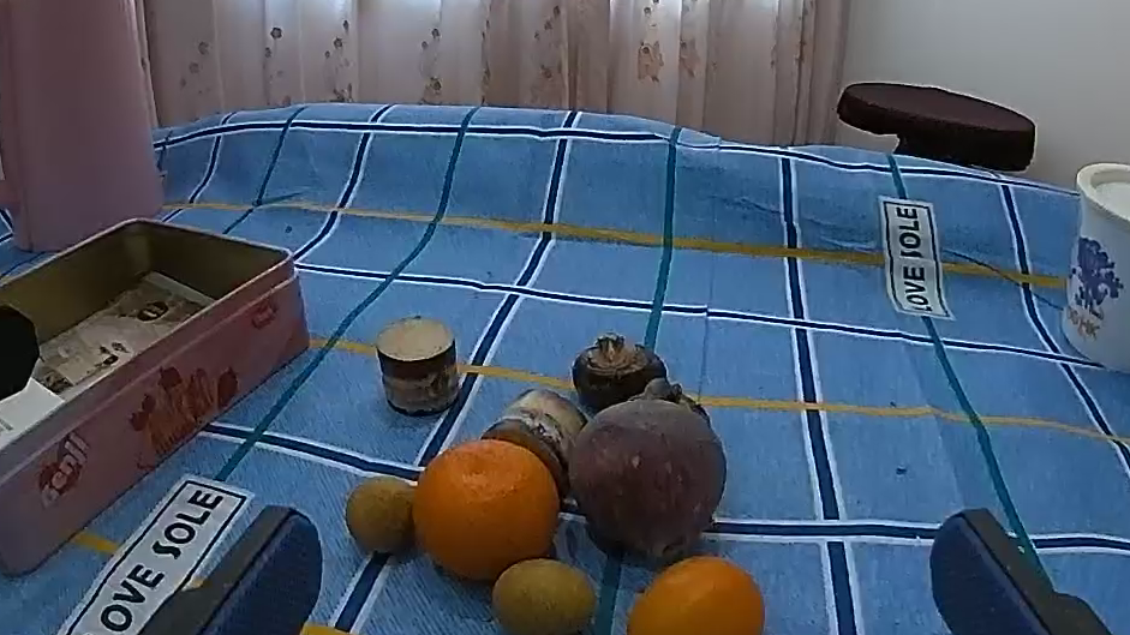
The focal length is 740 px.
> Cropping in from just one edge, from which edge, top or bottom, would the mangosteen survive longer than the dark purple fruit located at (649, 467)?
bottom
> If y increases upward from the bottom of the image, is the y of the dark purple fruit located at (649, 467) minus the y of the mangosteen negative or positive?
negative
